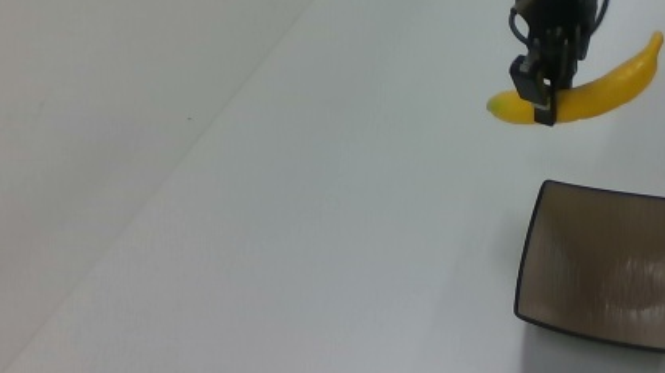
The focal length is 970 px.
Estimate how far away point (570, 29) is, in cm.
91.9
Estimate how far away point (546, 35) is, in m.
0.883
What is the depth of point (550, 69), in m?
0.925
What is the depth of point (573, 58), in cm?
94.6
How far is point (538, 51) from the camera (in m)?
0.889
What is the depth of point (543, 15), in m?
0.870
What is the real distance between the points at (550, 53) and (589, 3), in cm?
5.9
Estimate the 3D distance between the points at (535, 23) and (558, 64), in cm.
5.5
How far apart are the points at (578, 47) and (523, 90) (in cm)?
7.0
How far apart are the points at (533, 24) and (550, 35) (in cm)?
2.0
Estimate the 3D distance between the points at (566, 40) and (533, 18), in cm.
4.4
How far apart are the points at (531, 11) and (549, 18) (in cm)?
1.7
